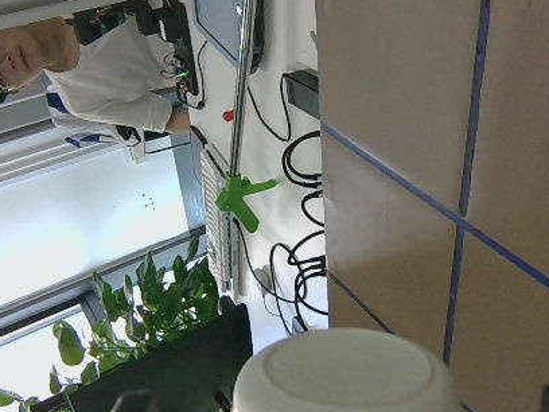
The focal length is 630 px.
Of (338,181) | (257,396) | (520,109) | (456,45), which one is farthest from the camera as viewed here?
(338,181)

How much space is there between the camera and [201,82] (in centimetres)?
128.5

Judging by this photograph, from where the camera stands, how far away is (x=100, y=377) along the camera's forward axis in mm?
974

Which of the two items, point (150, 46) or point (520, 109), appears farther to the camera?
point (150, 46)

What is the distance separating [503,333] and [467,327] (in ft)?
0.172

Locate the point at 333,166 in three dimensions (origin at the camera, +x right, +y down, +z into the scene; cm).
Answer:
(7.2, -4.9, 76.7)

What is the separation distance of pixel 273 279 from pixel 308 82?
559mm

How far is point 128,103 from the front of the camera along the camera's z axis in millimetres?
1616

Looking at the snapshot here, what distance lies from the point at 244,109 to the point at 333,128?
267mm

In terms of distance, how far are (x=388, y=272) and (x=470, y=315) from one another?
0.135m

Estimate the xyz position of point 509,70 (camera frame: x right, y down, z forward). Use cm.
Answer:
(18.0, -10.3, 46.8)

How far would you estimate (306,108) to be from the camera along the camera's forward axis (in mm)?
874

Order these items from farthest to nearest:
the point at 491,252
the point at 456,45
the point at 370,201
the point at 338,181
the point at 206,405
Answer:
the point at 206,405, the point at 338,181, the point at 370,201, the point at 491,252, the point at 456,45

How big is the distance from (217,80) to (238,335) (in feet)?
1.571

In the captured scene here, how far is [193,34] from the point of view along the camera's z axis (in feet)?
4.057

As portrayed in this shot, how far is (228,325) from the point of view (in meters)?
1.081

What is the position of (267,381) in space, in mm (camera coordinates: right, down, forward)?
(-2, 48, 175)

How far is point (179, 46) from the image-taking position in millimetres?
1287

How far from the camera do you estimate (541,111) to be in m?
0.456

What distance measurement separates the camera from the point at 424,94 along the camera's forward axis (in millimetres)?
567

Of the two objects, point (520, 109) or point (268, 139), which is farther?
point (268, 139)

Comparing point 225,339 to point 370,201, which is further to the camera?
point 225,339

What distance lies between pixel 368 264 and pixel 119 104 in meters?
1.029
